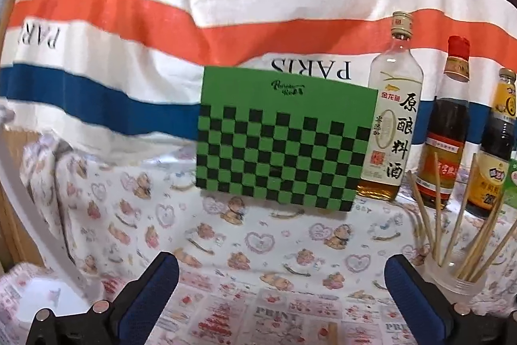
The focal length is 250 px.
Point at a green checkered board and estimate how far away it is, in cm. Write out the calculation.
Pixel: (260, 146)
Edge pixels: (198, 126), (366, 150)
Apparent span = √((366 - 198)² + (150 - 126)²) = 170 px
Physical span ≈ 17.3 cm
Distance = focal length · physical span / apparent span = 250 · 17.3 / 170 = 25.4 cm
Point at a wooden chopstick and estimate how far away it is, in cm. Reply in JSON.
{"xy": [333, 330], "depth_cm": 26.0}
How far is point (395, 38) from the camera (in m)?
0.26
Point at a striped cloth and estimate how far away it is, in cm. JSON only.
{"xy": [122, 13], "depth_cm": 20.9}
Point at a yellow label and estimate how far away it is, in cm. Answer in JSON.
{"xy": [490, 175], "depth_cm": 27.1}
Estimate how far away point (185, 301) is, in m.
0.27
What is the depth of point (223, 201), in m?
0.29
